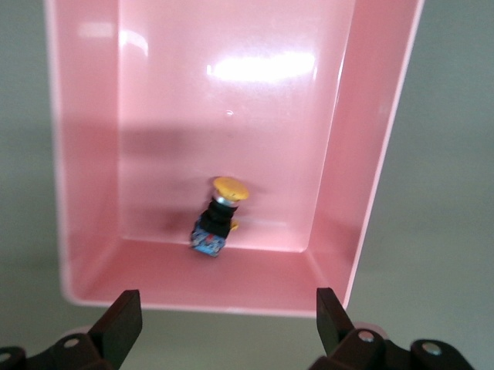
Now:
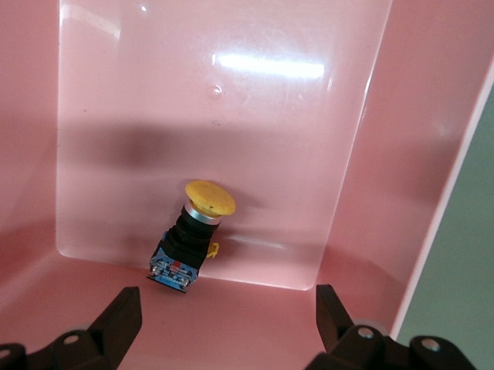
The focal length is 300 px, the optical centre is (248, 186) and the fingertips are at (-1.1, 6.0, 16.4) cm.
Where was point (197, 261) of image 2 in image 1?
[224, 233]
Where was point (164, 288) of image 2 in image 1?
[202, 255]
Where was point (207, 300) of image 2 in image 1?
[232, 261]
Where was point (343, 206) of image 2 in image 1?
[323, 187]
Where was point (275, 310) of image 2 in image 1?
[280, 265]
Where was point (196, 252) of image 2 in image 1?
[223, 227]
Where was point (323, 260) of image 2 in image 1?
[313, 228]
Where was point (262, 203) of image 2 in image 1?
[266, 190]
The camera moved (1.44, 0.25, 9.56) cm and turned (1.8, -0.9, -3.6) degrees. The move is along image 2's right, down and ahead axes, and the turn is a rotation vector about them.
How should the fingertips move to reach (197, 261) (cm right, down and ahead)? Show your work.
Same point in image 1: (224, 233)
Lens distortion: small
Corrected for the turn = (224, 233) rotated by (-1.8, 0.9, 3.6) degrees = (225, 241)
Parallax in x = 225 − 197 = 28 px
Pixels from centre = 225 − 248 = -23 px
Depth = (focal length × move right − pixels from centre × move ahead) / parallax = (300 × 1.44 − (-23) × 9.56) / 28 = (432 − (-219.88)) / 28 = 651.88 / 28 = 23.3 cm
Right of the camera = (x − centre x) × depth / focal length = (197 − 248) × 23.3 / 300 = -4.0 cm
Down from the camera = (y − centre y) × depth / focal length = (261 − 186) × 23.3 / 300 = 5.8 cm
Offset = (right, down, depth) − fingertips = (-4.0, 5.8, 23.3) − (-1.1, 6.0, 16.4) = (-2.9, -0.2, 6.9) cm
Would the fingertips close on that exact spot? no
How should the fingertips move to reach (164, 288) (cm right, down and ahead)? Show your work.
Same point in image 1: (202, 255)
Lens distortion: small
Corrected for the turn = (202, 255) rotated by (-1.8, 0.9, 3.6) degrees = (202, 262)
Parallax in x = 202 − 164 = 38 px
Pixels from centre = 202 − 248 = -46 px
Depth = (focal length × move right − pixels from centre × move ahead) / parallax = (300 × 1.44 − (-46) × 9.56) / 38 = (432 − (-439.76)) / 38 = 871.76 / 38 = 22.9 cm
Right of the camera = (x − centre x) × depth / focal length = (164 − 248) × 22.9 / 300 = -6.4 cm
Down from the camera = (y − centre y) × depth / focal length = (288 − 186) × 22.9 / 300 = 7.8 cm
Offset = (right, down, depth) − fingertips = (-6.4, 7.8, 22.9) − (-1.1, 6.0, 16.4) = (-5.3, 1.8, 6.5) cm
Would the fingertips close on that exact spot? no
